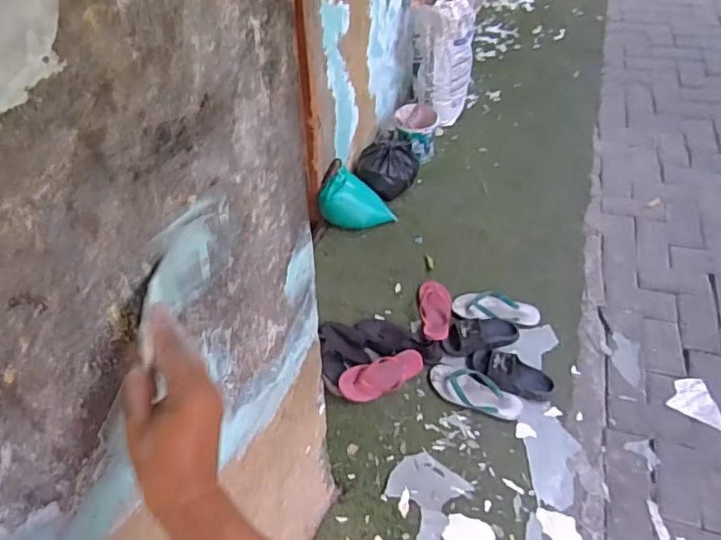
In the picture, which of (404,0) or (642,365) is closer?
(642,365)

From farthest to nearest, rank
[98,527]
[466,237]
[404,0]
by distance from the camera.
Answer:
[404,0], [466,237], [98,527]

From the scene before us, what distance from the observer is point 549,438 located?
161.7 centimetres

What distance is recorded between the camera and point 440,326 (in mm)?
1798

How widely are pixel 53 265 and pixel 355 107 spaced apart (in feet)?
6.117

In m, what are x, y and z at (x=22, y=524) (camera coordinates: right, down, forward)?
(-0.270, 0.204, 0.447)

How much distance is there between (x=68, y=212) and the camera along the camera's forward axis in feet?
1.278

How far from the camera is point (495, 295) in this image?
1898mm

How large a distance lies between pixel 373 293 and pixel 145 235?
1.443 m

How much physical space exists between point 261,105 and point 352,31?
4.943ft

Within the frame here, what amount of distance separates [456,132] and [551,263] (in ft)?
2.548

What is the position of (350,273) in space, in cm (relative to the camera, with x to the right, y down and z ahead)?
(-3.8, 1.3, 194.6)

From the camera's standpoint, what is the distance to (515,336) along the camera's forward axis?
178.6 cm

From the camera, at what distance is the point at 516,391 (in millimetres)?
1658

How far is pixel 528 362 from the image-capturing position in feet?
5.734

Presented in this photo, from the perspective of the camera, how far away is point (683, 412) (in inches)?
68.61

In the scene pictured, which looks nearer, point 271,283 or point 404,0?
point 271,283

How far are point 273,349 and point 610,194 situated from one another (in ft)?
6.230

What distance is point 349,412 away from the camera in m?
1.620

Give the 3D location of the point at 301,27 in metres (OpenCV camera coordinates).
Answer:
(-0.164, -0.667, 1.633)

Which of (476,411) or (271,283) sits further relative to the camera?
(476,411)

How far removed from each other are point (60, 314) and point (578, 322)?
1738 mm

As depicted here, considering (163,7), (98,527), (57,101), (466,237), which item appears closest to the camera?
(57,101)
